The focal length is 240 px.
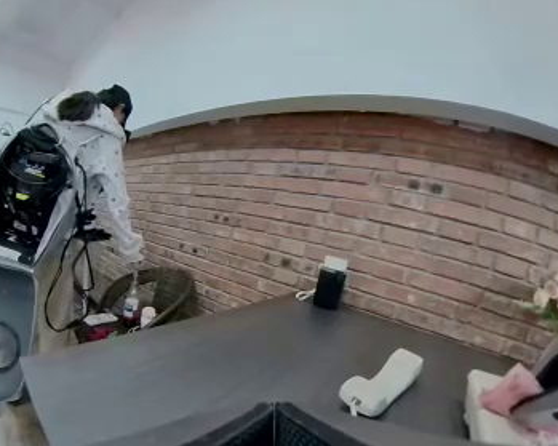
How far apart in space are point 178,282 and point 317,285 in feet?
2.293

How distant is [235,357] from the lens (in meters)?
0.312

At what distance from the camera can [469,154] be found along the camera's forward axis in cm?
67.0

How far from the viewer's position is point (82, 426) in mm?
121

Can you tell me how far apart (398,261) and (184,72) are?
137.2cm

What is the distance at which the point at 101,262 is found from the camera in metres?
1.706

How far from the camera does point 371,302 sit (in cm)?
73.9

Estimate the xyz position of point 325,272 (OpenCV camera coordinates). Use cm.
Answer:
(14.0, 14.5, 70.1)

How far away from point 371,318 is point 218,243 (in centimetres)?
73.3

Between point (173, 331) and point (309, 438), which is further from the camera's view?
point (173, 331)

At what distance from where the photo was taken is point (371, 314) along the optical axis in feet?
2.394

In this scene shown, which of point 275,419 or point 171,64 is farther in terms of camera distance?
point 171,64

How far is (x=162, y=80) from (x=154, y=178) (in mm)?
592

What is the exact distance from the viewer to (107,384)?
18.4 cm

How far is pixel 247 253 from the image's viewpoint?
1006 millimetres

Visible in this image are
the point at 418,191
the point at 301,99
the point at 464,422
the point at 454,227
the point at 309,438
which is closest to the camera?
the point at 309,438

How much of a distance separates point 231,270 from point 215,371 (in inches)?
30.60

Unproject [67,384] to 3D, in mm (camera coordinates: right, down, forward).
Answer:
(-223, 154, 161)

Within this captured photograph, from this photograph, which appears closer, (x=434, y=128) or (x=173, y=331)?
(x=173, y=331)

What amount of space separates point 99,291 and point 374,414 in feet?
7.340

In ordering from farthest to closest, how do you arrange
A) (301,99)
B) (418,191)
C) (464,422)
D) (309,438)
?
(301,99), (418,191), (464,422), (309,438)

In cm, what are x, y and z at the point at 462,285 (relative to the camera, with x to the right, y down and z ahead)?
(56.3, 16.2, 61.9)

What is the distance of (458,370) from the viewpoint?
15.26 inches
